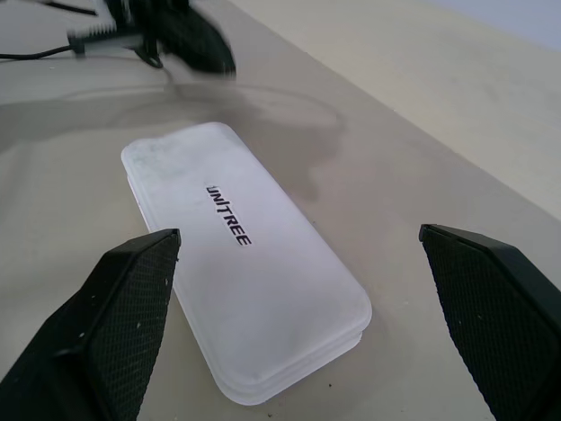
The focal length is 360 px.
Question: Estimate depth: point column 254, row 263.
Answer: 18.6 cm

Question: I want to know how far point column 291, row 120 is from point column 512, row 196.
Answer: 19.1 cm

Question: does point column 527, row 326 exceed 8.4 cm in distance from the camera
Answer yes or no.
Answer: no

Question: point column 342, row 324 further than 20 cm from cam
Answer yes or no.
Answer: no

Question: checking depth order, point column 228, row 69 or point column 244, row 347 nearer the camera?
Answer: point column 244, row 347

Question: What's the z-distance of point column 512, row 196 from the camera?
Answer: 28.4 cm

